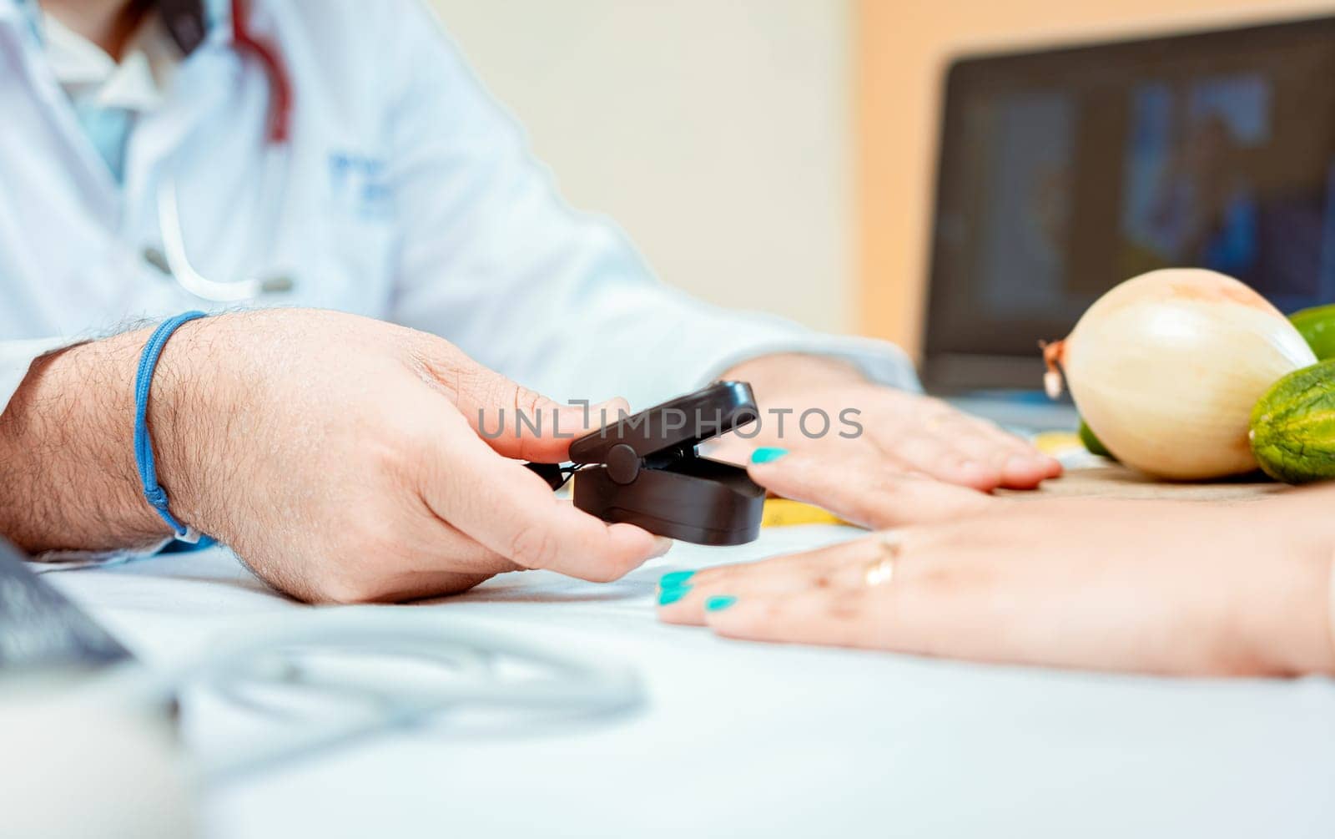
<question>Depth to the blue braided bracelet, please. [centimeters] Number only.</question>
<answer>47.5</answer>
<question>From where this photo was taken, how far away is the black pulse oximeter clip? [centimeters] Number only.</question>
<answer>47.0</answer>
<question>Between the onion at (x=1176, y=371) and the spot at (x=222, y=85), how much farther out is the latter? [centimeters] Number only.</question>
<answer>24.7</answer>
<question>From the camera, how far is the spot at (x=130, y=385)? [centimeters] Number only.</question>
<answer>48.1</answer>
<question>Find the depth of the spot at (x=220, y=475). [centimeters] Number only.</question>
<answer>46.5</answer>
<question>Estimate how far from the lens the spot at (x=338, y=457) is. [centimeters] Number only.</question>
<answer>43.7</answer>
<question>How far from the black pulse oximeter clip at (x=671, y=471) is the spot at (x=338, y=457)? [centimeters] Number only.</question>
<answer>10.0</answer>
